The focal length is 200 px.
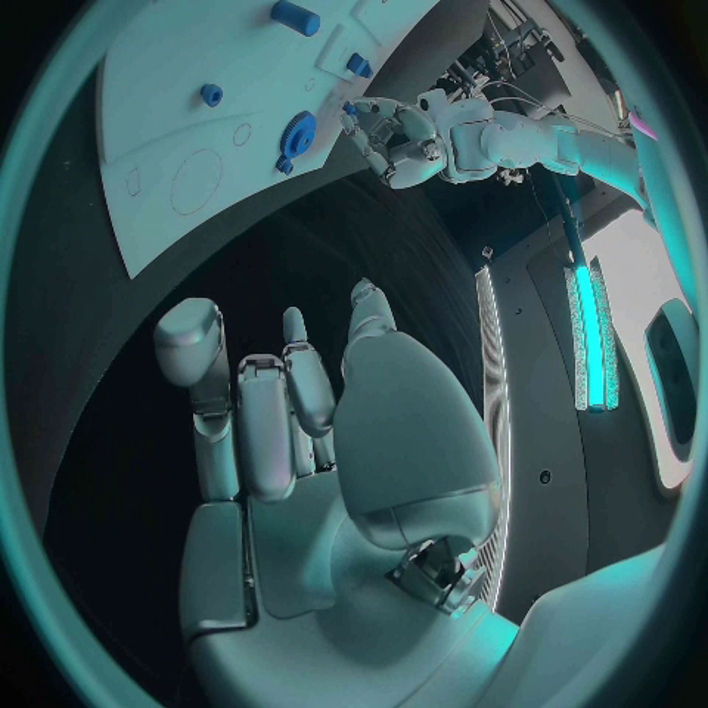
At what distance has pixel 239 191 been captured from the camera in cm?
19.4

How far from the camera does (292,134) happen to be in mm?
182

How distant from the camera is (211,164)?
131mm

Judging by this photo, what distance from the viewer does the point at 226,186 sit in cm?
17.0

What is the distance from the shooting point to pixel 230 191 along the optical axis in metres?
0.181

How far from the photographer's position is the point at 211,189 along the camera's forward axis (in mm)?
153

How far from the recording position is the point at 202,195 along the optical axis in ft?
0.487

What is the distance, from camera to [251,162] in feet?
0.577
